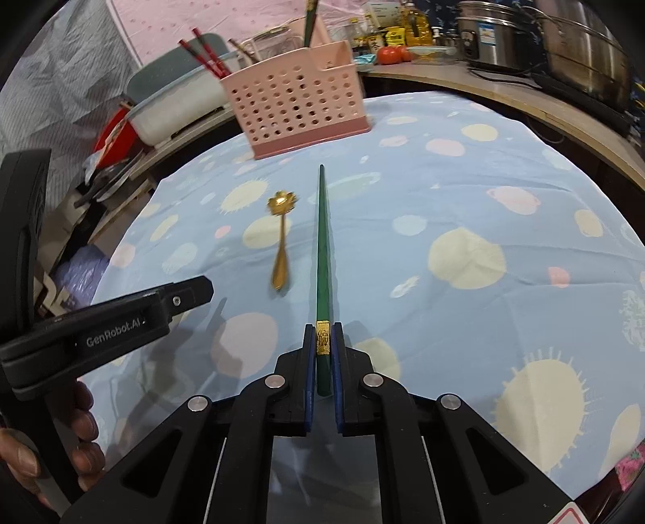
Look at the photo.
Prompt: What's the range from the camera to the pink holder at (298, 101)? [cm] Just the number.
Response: 28.5

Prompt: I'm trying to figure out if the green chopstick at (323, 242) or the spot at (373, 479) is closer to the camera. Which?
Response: spot at (373, 479)

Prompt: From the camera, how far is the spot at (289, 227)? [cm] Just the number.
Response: 21.3

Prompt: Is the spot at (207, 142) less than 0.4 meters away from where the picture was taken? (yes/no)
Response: no

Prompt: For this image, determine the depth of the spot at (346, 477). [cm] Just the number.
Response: 8.6

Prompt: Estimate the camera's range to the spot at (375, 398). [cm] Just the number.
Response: 6.9

